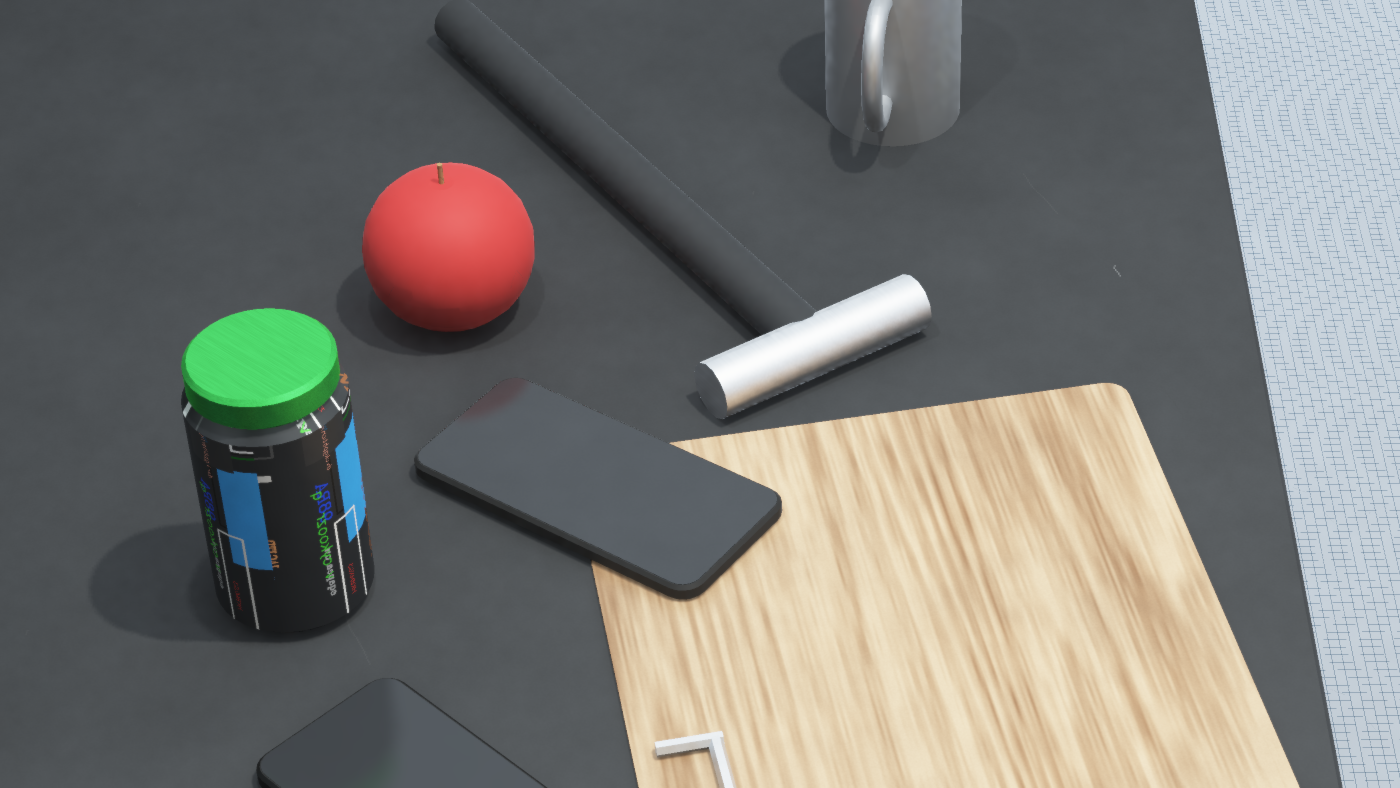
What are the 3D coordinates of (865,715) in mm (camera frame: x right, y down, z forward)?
(65, 127, 1248)

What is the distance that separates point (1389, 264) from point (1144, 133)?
1.380 m

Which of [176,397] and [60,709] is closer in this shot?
[60,709]

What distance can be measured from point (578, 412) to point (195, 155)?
0.296 metres

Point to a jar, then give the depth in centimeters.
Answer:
(277,470), 123.7 centimeters

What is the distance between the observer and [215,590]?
4.292 feet

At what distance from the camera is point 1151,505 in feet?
4.387

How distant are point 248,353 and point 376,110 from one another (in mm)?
373

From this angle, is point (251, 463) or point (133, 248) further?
point (133, 248)

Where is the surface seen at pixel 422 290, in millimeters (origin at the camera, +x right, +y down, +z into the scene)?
(-124, -46, 1408)

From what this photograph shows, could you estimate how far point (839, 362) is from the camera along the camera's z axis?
1407 mm

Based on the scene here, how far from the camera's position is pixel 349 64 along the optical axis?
63.95 inches

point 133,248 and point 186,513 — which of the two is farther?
point 133,248

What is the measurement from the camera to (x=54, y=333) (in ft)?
4.791

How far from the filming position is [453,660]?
128.4 cm

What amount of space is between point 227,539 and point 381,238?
0.655ft

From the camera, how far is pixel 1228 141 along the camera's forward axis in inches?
119.13

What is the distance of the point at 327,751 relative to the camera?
1.235 m

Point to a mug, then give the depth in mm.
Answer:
(893,68), 1521 mm
